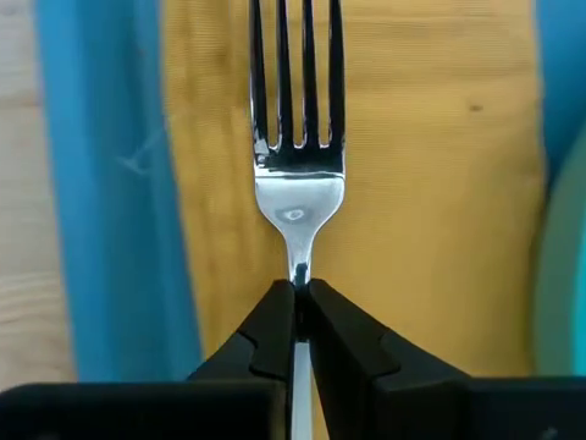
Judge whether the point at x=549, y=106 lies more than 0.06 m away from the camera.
yes
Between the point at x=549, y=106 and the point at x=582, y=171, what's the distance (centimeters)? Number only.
2.7
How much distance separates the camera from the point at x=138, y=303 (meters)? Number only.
0.099
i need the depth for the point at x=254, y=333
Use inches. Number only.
2.9
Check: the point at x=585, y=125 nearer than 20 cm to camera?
yes
